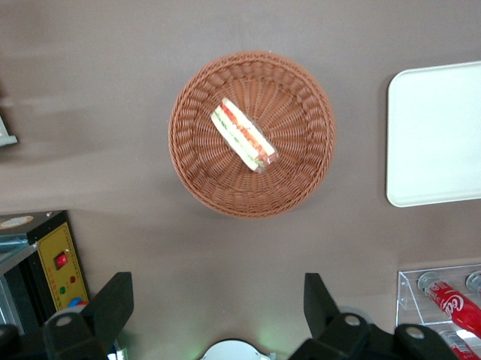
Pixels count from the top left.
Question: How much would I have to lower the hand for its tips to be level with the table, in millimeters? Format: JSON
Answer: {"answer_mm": 426}

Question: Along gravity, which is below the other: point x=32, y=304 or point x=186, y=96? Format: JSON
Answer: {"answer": "point x=186, y=96"}

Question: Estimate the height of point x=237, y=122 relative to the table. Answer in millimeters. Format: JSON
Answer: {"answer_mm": 78}

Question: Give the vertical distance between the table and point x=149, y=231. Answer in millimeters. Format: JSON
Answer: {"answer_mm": 0}

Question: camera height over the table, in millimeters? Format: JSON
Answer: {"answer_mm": 570}

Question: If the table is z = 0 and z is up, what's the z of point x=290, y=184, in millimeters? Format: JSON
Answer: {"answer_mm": 22}

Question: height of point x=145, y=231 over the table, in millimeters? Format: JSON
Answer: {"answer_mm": 0}

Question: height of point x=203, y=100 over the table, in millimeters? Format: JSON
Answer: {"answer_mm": 16}

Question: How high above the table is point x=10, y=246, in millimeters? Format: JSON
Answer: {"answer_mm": 134}

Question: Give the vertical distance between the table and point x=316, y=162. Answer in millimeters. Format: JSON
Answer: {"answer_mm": 41}

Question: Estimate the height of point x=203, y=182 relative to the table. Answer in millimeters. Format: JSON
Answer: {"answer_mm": 29}

